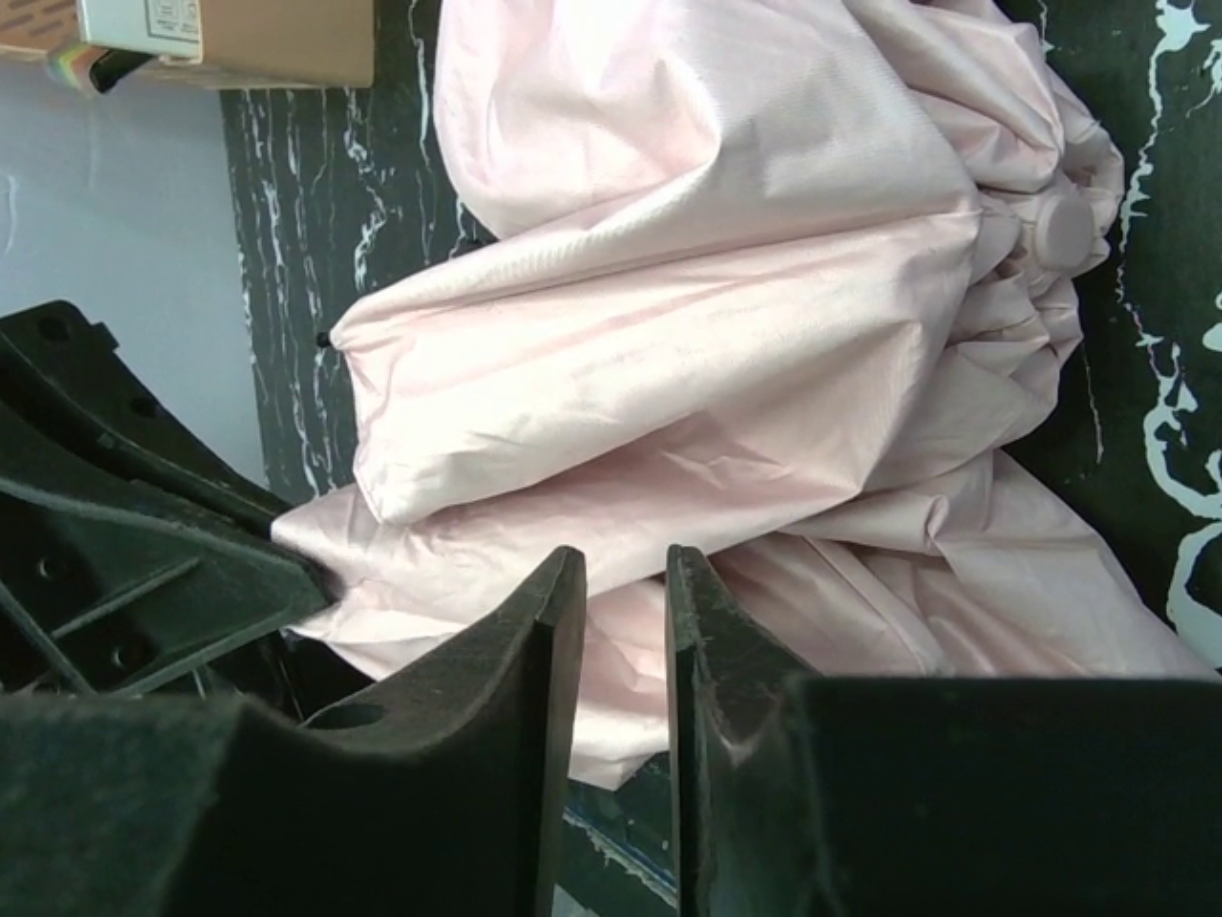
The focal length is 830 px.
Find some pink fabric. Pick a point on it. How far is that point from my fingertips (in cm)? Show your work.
Where the fingertips would meet: pixel (620, 565), depth ≈ 14.9 cm
Pink fabric: pixel (732, 363), depth ≈ 15.3 cm
Forward = object depth − fingertip depth = 15.3 − 14.9 = 0.4 cm
Right of the fingertips ≈ 2.0 cm
Down from the fingertips ≈ -3.7 cm
Total distance = √(forward² + right² + down²) = √(0.4² + 2.0² + (-3.7)²) = 4.2 cm
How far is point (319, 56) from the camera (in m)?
0.444
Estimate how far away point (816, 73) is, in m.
0.151
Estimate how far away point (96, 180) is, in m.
0.652
